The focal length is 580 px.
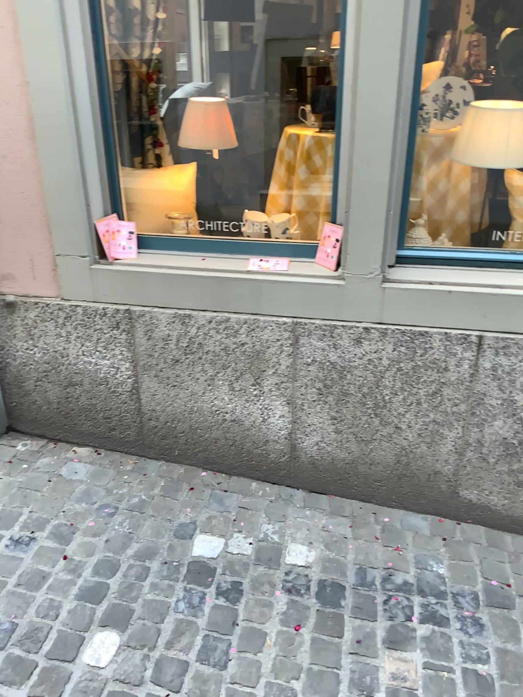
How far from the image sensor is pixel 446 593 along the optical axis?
6.24 ft

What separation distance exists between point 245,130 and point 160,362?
1854mm

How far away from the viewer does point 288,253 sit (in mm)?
2119

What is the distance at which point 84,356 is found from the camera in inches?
90.3

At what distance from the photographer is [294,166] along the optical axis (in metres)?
2.33

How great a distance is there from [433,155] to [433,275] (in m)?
0.47

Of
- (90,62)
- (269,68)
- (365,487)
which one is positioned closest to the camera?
(90,62)

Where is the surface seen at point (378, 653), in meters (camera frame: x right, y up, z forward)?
(0.35, -0.92, 1.70)

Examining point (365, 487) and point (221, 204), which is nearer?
point (365, 487)

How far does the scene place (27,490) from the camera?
2.17 meters

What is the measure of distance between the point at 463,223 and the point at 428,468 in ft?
3.18

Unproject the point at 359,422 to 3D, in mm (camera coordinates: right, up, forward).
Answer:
(367, -301, 2141)

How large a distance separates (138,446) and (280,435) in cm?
61

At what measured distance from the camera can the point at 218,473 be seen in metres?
2.35

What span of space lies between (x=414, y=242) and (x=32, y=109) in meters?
1.41

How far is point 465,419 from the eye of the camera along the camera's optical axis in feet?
6.69

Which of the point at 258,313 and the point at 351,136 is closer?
the point at 351,136

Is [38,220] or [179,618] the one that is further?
[38,220]

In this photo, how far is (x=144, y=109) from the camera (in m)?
2.28

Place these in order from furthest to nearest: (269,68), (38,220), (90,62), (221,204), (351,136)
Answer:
(221,204)
(269,68)
(38,220)
(90,62)
(351,136)

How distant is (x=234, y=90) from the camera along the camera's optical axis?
11.1ft

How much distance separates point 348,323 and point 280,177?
0.77m

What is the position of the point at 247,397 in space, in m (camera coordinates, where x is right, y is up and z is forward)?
(-0.05, -0.22, 2.20)
